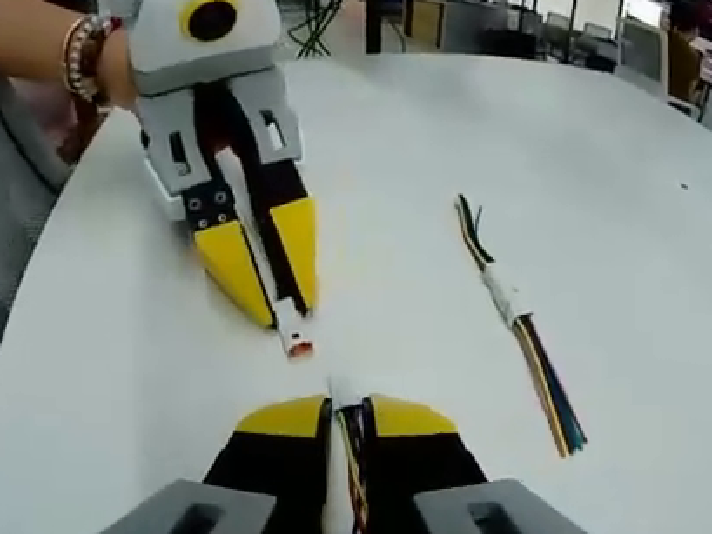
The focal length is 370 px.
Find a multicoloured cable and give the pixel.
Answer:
[350,501]

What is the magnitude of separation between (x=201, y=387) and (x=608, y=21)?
5853 millimetres

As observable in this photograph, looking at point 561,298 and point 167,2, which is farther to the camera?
point 561,298

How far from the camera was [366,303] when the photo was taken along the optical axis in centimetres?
17.1

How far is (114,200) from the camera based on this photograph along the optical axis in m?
0.23

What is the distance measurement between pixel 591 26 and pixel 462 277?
17.944 feet

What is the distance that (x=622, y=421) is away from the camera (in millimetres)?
120

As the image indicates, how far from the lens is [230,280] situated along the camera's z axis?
14.9cm

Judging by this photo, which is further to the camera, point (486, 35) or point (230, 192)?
point (486, 35)

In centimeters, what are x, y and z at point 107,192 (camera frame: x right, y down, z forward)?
(-19.6, -5.6, 23.7)

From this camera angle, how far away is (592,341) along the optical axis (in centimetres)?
15.3

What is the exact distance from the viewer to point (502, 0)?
3.90 metres

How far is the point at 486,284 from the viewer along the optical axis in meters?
0.18

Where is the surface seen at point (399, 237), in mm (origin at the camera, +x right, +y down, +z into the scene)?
(25, -17, 206)

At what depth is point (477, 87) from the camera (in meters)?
0.45

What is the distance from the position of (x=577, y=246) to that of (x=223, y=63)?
0.23 metres

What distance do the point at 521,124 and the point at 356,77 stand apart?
23.5 centimetres

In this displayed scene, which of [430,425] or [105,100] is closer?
[430,425]
